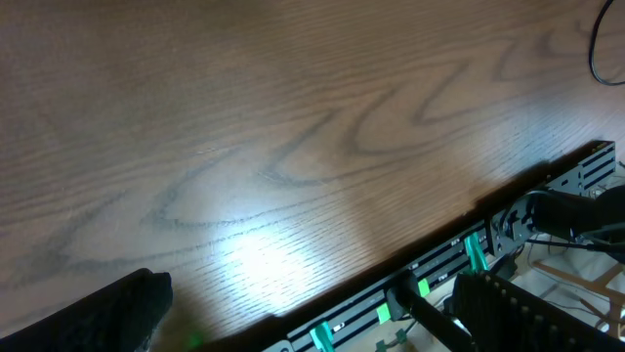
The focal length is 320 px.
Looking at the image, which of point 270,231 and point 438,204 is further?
point 438,204

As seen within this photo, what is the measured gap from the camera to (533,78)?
0.447m

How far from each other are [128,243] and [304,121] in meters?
0.202

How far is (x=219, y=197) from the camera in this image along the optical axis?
0.309 meters

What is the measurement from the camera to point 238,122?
11.94 inches

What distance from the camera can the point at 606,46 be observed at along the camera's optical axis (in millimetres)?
496

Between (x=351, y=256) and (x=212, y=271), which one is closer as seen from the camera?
(x=212, y=271)

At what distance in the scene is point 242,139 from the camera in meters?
0.308

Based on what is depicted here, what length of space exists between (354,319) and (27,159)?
13.92 inches

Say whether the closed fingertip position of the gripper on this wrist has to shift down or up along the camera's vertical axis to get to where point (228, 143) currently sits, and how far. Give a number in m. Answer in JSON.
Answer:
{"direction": "up", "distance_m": 0.065}

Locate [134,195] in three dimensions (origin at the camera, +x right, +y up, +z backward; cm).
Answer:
(-16.0, -1.7, -28.0)

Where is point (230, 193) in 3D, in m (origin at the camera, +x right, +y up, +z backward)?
(-0.083, -0.017, -0.313)

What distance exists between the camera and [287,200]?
13.30 inches

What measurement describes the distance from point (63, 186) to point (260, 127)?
172mm

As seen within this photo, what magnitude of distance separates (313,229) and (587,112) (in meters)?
0.496

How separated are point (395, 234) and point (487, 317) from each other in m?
0.323

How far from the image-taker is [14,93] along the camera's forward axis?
0.776 ft

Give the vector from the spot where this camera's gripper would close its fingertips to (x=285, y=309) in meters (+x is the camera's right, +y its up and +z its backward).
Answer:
(-0.032, -0.118, -0.266)

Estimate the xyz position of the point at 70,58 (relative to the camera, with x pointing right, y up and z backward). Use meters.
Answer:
(-0.191, 0.092, -0.246)

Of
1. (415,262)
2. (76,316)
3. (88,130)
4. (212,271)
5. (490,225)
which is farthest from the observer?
(490,225)

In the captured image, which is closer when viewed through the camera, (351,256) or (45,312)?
(45,312)

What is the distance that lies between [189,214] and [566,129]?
0.565m

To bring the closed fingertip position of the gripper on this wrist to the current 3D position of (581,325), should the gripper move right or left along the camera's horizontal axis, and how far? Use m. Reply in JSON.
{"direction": "right", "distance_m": 0.055}

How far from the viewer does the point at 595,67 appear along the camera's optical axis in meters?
0.495

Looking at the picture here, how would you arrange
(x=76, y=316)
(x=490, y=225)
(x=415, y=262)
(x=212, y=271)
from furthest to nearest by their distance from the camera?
(x=490, y=225) > (x=415, y=262) > (x=212, y=271) > (x=76, y=316)

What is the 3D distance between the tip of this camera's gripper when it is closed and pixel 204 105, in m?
0.239

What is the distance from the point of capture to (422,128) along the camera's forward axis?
0.388m
